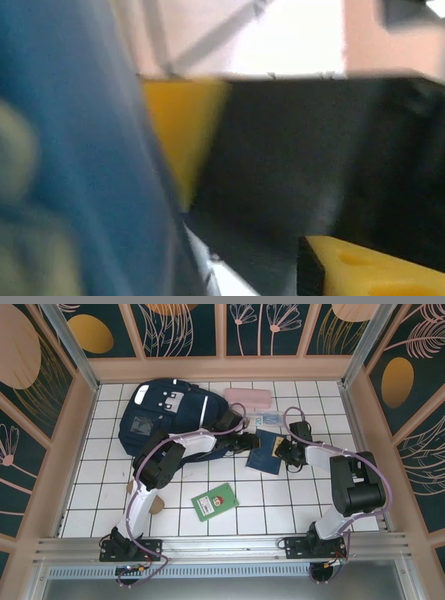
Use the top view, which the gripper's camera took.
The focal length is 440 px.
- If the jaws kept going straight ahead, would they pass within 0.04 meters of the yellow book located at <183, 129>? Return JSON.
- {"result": true}
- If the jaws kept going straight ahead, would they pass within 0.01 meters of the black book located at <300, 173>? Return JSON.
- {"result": false}
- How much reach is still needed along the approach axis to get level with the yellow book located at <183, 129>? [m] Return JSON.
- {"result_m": 0.020}
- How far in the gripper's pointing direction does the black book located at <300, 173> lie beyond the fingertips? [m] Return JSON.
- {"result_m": 0.009}
